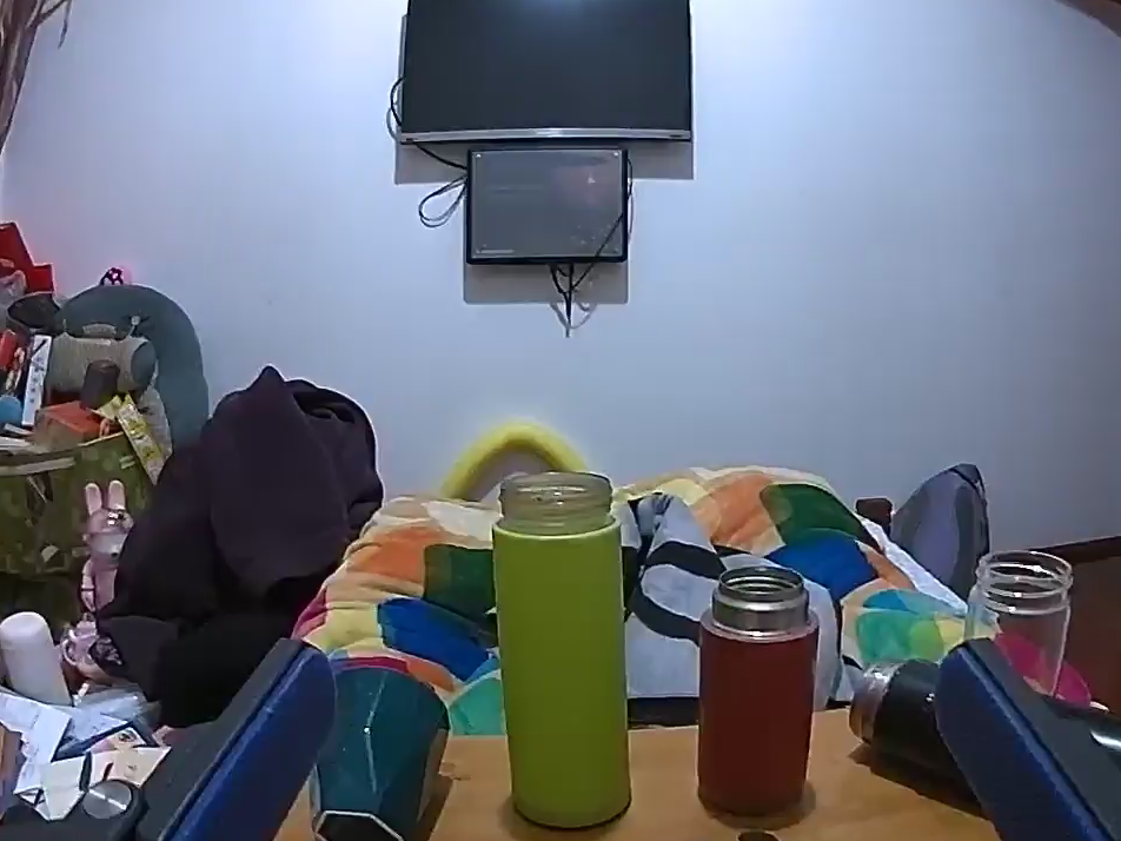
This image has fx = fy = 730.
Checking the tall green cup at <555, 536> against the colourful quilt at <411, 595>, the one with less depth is the tall green cup.
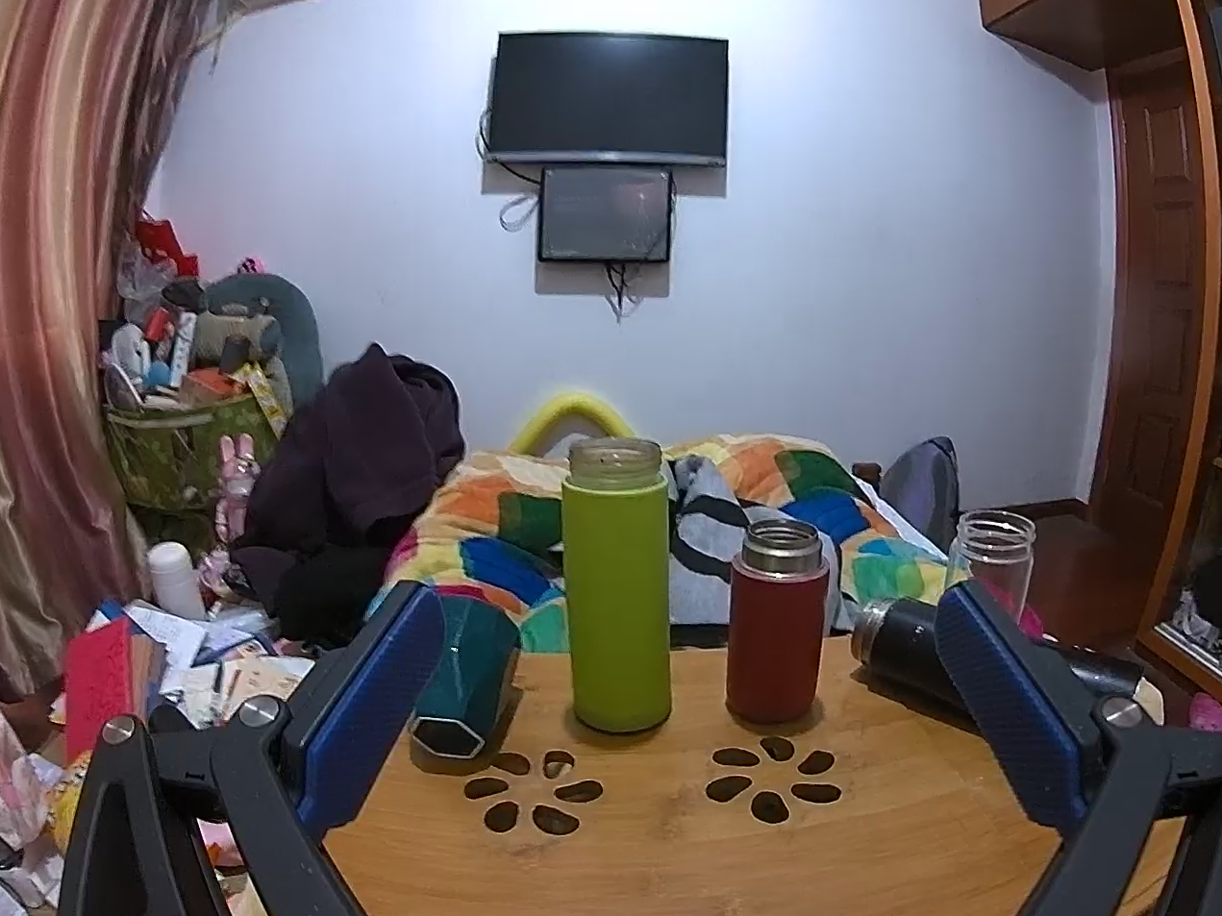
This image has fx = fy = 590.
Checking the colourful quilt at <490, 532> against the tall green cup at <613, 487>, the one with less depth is the tall green cup.
